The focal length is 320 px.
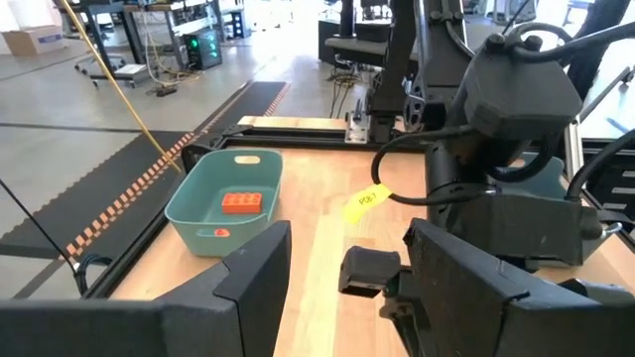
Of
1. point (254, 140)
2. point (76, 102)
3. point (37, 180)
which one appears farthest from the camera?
point (76, 102)

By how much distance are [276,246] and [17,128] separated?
4.20 meters

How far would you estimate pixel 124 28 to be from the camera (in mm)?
4311

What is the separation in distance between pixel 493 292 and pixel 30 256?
7.372 feet

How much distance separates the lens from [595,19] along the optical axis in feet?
1.80

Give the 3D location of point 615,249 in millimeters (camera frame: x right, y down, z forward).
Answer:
(435, 100, 468)

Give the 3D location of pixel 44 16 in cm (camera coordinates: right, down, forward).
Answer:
(-427.7, -256.4, 493.4)

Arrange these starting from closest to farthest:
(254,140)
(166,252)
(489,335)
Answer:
(489,335) → (166,252) → (254,140)

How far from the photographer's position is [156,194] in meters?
2.08

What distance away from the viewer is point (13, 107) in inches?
139.05

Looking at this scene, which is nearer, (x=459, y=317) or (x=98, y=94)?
(x=459, y=317)

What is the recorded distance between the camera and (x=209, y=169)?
57.6cm

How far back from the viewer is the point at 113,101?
3.67 metres

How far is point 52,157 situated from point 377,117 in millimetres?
2960

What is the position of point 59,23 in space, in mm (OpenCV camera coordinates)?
(-4134, -2510, 5034)

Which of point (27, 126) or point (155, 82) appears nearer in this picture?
point (27, 126)

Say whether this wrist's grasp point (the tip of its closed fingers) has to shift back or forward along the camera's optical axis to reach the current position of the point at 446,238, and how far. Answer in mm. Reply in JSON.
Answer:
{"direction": "back", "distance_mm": 23}

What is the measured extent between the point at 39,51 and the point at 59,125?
2986 millimetres

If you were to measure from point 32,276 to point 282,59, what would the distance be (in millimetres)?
4329

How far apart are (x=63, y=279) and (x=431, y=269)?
1955 millimetres

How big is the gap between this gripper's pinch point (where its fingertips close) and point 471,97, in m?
0.13

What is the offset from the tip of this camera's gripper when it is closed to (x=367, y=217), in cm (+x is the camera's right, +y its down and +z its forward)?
(7.0, 4.2, 43.5)

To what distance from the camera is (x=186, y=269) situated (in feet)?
1.50

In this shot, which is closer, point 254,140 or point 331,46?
point 254,140

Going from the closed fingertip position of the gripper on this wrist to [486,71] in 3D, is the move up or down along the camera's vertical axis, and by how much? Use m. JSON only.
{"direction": "up", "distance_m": 0.085}

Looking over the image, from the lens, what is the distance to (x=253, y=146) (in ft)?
2.53

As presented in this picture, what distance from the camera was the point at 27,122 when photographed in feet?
10.44
